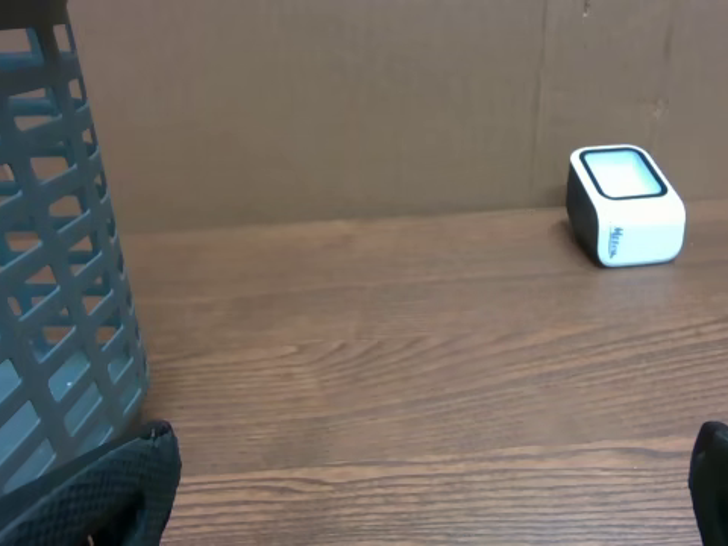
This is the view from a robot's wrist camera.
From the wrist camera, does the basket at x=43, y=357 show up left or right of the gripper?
left

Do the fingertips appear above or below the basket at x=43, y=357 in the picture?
below

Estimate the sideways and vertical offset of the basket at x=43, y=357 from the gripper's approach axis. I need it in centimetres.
left by 17.2, down by 5.6

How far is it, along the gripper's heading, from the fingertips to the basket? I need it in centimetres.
10.8

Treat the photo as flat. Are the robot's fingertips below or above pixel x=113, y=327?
below

